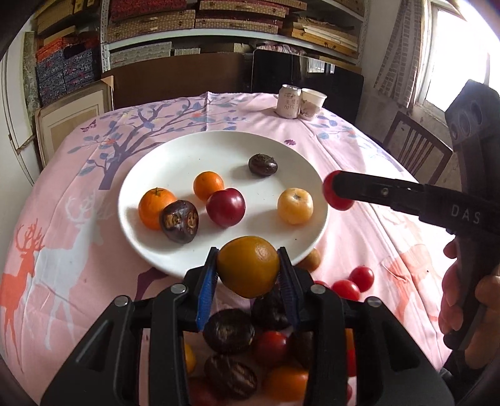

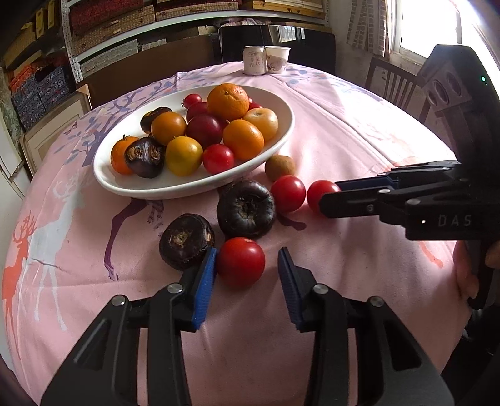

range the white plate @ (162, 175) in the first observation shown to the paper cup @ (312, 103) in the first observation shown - 43.3 cm.
